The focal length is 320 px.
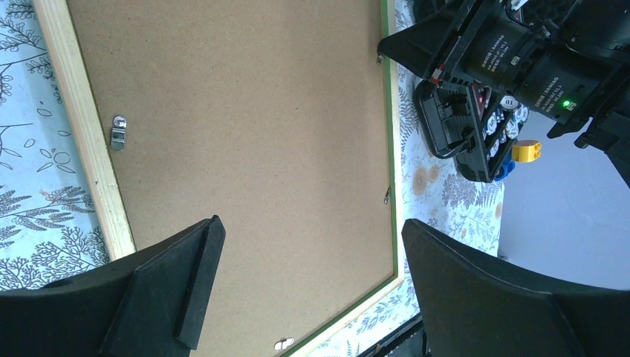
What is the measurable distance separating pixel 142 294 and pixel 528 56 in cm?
32.8

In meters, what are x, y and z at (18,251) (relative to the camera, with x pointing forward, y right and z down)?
(0.197, -0.186, 0.043)

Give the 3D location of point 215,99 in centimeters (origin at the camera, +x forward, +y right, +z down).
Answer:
(25.7, -8.2, -6.7)

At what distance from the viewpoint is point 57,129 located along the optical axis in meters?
0.201

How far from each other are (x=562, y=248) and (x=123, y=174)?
2.939 ft

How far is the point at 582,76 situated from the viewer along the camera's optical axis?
0.252 metres

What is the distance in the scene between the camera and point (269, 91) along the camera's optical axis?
0.288 metres

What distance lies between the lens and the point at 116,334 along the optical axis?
71 millimetres

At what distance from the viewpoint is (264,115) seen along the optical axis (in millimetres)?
288

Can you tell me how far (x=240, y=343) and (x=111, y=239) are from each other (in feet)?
0.534

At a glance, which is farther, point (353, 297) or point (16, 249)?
point (353, 297)

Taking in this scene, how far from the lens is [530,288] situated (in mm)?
65

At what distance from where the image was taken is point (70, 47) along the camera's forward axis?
0.194 metres

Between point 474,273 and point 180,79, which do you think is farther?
point 180,79

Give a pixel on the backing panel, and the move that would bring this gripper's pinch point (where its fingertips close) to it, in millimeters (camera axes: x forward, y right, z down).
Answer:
(246, 126), offset (129, -59, -67)

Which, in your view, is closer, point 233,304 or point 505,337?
point 505,337

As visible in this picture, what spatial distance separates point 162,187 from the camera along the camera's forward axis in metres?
0.241

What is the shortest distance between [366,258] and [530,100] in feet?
0.829
